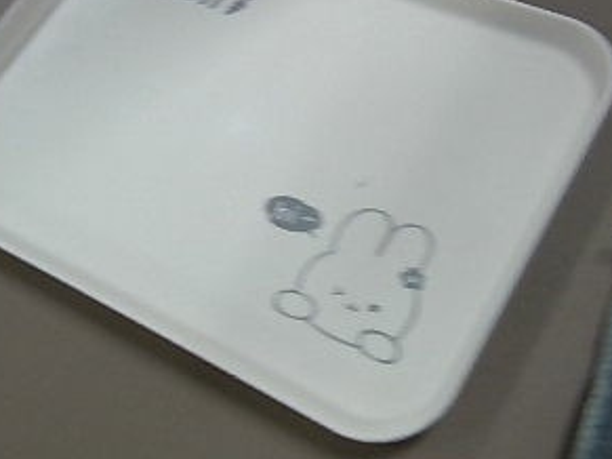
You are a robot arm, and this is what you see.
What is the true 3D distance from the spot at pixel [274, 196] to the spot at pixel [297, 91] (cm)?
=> 6.0
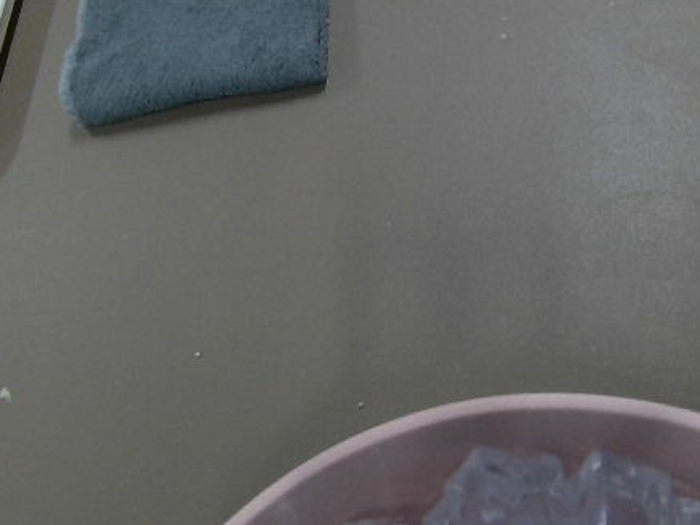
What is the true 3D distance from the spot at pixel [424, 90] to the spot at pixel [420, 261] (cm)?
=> 7.9
